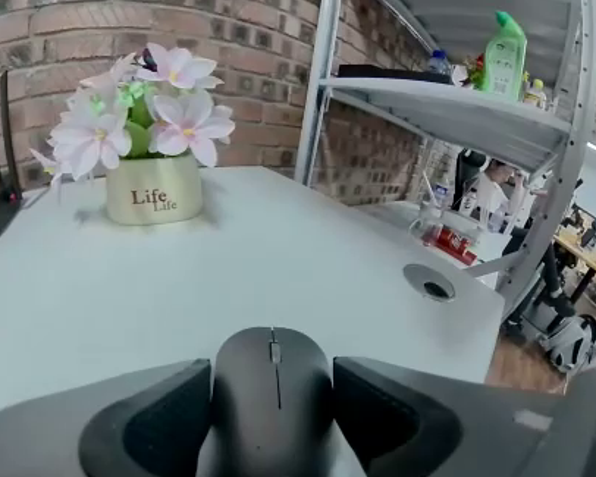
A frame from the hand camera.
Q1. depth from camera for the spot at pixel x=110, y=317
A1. 11.6 centimetres

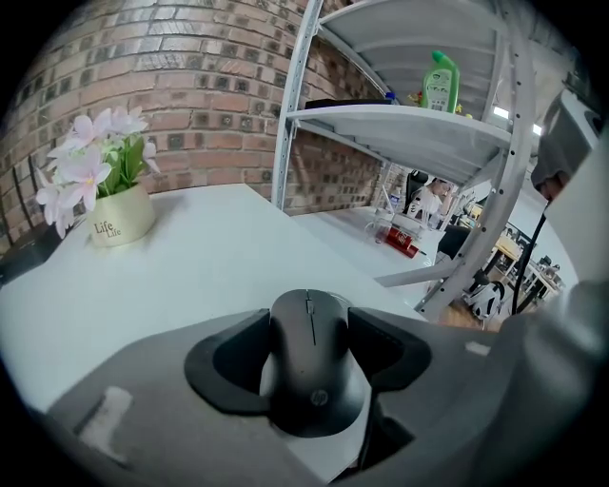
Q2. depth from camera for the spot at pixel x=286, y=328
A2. 8.6 centimetres

